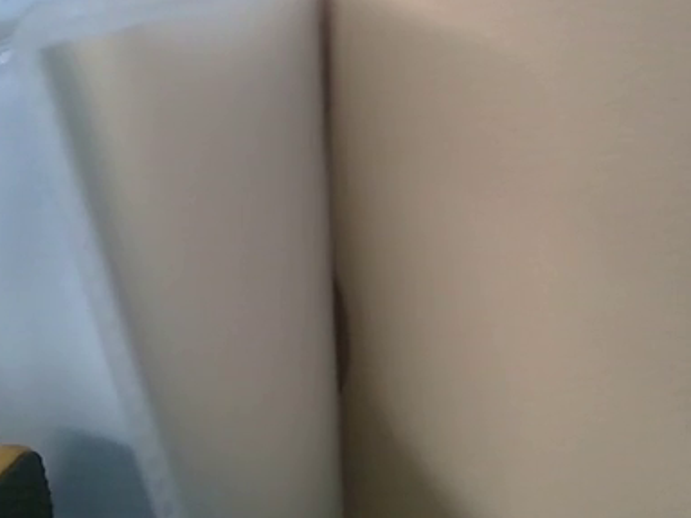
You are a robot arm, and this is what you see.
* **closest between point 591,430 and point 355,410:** point 591,430
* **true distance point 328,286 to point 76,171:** 40mm
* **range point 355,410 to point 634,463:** 47mm
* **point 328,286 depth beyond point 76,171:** 29mm
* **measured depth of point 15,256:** 83mm
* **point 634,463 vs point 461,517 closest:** point 634,463
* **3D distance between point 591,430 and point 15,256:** 66mm
